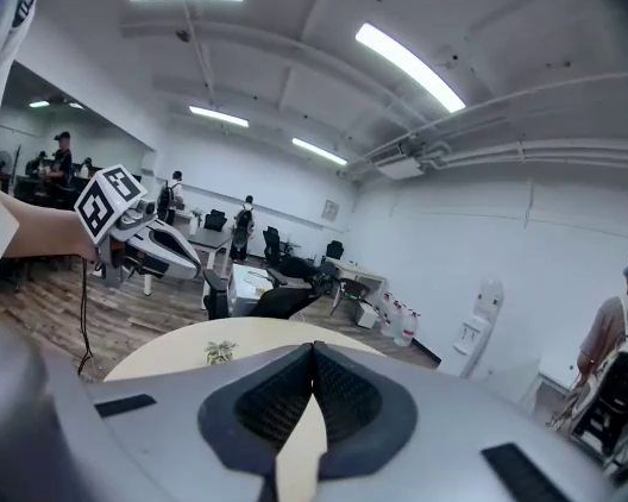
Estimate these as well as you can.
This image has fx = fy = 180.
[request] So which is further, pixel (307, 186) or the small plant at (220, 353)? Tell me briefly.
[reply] Pixel (307, 186), I'd say.
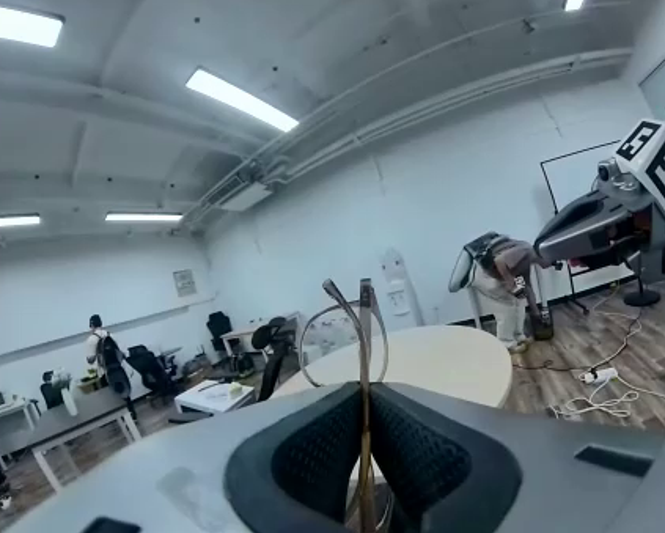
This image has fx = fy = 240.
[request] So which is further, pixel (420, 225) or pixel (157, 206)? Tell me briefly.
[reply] Pixel (157, 206), I'd say.
